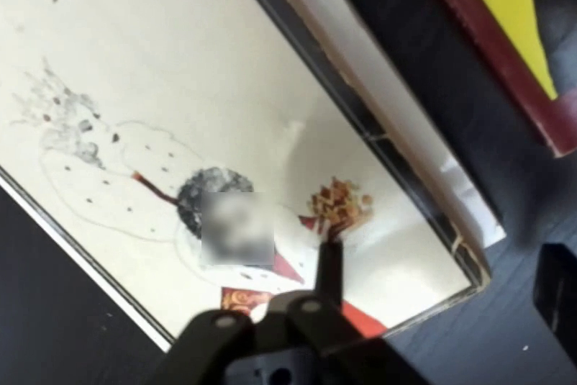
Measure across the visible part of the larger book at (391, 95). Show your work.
True span ≈ 1.3 cm
Opposite edges: (371, 110), (406, 85)
Span in pixels = √((406 - 371)² + (110 - 85)²) = 43 px
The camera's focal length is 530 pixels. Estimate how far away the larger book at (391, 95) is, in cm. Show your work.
Distance = focal length × true span / span in pixels = 530 × 1.3 / 43 = 16.0 cm
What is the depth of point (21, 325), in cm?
22.4
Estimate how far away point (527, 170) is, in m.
0.174
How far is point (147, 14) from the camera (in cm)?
15.6
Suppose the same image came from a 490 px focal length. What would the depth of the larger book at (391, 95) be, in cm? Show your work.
Distance = focal length × true span / span in pixels = 490 × 1.3 / 43 = 14.8 cm
